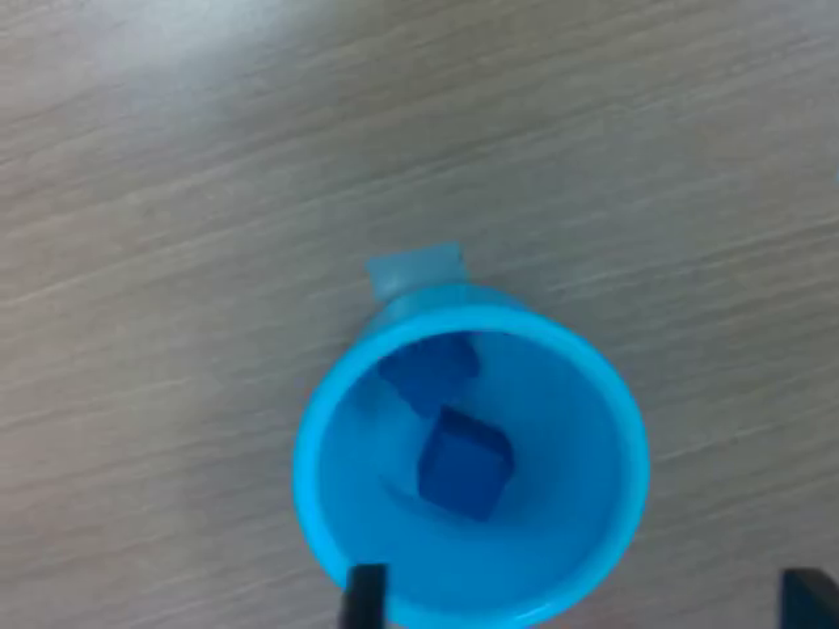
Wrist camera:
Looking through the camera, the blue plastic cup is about 24.9 centimeters away.
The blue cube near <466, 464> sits 26.8 centimeters from the camera.
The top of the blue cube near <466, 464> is 3.3 centimeters above the work surface.
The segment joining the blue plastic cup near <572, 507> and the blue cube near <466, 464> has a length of 3.8 centimeters.
